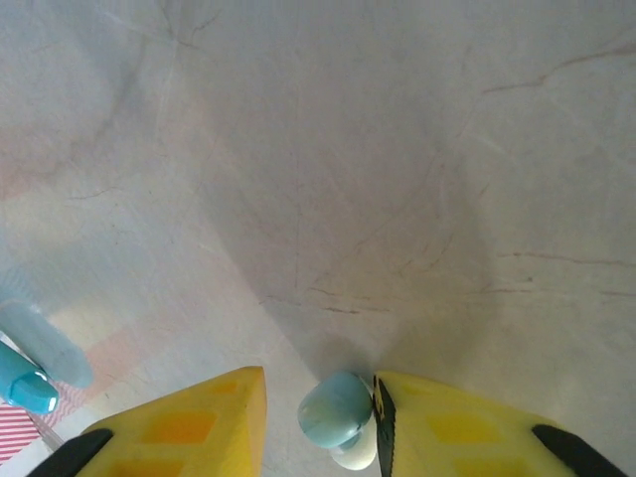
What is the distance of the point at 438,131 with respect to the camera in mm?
60

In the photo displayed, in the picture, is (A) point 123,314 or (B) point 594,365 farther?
(A) point 123,314

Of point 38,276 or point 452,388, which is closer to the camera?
point 452,388

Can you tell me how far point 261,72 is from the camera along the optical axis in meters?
0.075

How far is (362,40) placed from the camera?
0.061m

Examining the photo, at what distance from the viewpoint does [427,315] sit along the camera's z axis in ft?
0.251

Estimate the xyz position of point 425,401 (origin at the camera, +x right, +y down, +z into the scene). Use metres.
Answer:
(0.021, 0.030, 0.071)

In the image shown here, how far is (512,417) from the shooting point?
0.065 meters

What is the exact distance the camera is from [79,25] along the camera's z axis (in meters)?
0.101

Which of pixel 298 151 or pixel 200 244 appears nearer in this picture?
pixel 298 151

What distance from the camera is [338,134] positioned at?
7.1cm

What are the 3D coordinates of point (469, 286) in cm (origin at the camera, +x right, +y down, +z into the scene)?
(2.8, 0.8, 6.9)

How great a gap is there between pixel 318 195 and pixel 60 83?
9.7cm

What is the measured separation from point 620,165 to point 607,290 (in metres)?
0.019

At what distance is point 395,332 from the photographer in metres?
0.083

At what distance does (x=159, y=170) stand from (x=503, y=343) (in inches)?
3.70

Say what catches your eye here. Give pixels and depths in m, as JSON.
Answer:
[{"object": "pale blue earbud", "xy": [337, 407], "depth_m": 0.089}]

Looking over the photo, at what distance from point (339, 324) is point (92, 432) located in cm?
5.3
